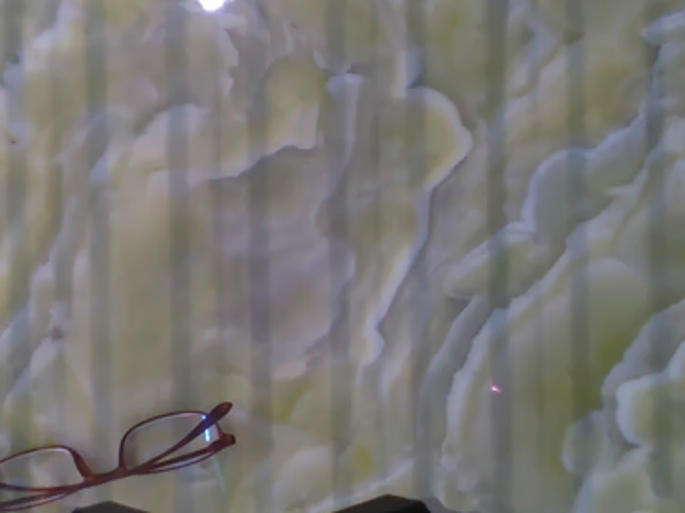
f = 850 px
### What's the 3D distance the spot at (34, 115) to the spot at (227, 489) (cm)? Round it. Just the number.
21

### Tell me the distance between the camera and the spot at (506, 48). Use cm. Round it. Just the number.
44

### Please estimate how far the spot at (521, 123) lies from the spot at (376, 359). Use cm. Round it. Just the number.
14

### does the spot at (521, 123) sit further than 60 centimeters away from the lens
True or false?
false

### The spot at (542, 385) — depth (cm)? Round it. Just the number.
44

